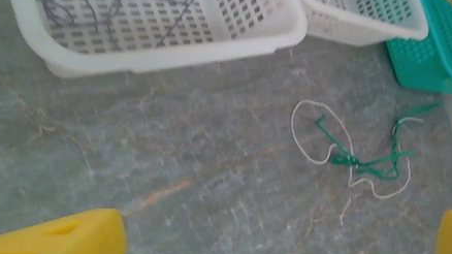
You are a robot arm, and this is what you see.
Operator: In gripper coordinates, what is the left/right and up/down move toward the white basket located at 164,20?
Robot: 12.7cm left / 6.2cm down.
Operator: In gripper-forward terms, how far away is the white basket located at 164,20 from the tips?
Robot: 35.2cm.
